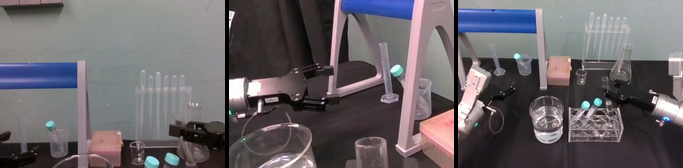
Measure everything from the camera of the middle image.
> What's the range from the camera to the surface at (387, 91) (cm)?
Close to 61.8 centimetres.
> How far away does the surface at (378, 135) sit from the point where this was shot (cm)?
About 50.0 centimetres from the camera.
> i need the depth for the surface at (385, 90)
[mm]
Looks like 674 millimetres.
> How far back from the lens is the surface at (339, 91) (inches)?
26.6 inches from the camera.
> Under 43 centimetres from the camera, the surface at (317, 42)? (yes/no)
No
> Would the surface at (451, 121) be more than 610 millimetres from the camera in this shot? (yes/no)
No
